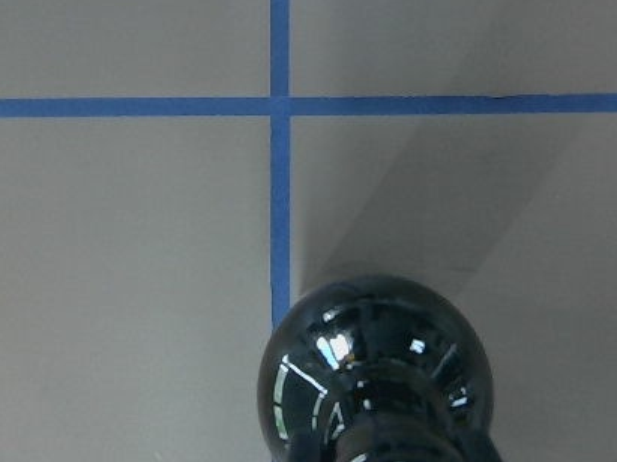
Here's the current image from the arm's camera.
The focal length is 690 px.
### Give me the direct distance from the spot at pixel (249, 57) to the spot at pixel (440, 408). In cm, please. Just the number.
25.0

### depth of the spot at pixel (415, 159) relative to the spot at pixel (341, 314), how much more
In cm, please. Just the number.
15.8

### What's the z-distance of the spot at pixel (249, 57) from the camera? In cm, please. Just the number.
36.5

